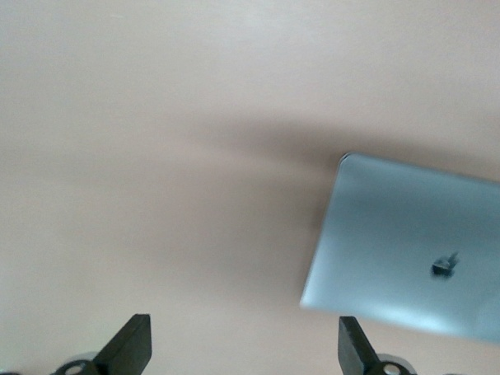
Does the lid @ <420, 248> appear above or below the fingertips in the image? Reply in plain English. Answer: In the image, the lid @ <420, 248> is above the fingertips.
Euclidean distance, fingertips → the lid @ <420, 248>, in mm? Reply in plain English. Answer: Something like 289 mm.
